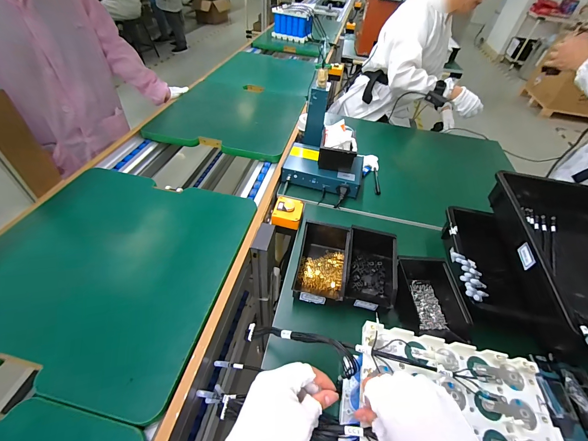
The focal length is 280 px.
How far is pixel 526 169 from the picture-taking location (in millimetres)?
1095

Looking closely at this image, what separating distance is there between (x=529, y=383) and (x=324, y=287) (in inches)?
13.56

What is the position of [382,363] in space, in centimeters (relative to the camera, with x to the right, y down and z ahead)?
(11.6, 18.9, 36.3)

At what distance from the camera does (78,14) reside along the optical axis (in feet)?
2.780

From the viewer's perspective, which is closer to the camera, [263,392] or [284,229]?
[263,392]

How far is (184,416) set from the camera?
423 millimetres

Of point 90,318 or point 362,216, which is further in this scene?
point 362,216

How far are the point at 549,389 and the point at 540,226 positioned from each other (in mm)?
368

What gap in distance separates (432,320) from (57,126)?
117.6 centimetres

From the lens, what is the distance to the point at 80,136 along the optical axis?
0.908 meters

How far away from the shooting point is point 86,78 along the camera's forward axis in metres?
0.887

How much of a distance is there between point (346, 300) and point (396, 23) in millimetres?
1029

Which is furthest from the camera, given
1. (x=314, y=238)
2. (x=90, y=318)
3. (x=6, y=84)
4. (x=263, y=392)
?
(x=6, y=84)

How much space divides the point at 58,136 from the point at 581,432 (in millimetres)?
1403

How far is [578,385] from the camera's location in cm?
47.2

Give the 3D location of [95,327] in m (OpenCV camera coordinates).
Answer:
(-0.370, 0.198, 0.513)

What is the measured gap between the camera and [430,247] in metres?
0.700

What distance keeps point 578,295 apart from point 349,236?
469 millimetres

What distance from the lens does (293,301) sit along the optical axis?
0.574 metres

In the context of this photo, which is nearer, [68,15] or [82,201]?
[82,201]

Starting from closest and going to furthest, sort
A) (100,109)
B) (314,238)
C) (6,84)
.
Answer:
(314,238) < (6,84) < (100,109)

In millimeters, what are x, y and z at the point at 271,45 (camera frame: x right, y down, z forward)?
(-147, -1153, 1810)

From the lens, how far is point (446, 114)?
4.197 feet
